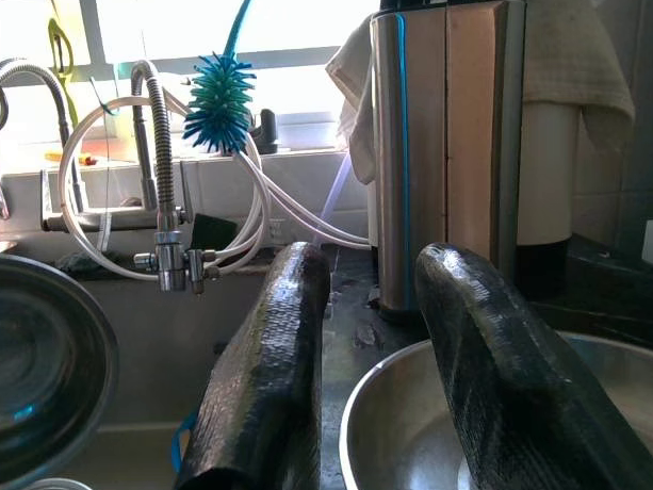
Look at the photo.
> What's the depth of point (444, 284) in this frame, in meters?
It's 0.085 meters away.
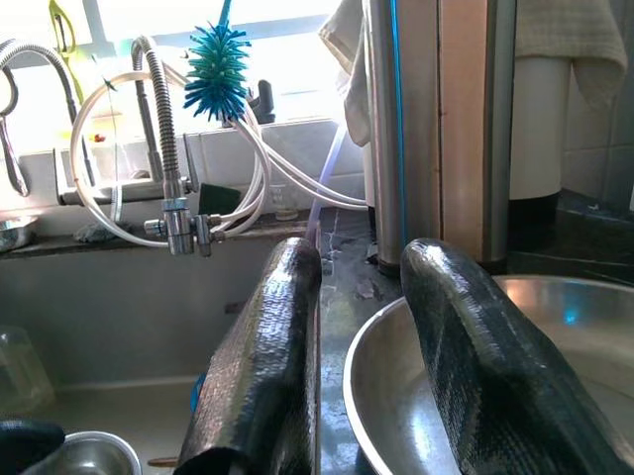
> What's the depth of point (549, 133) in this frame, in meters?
It's 0.400 meters away.
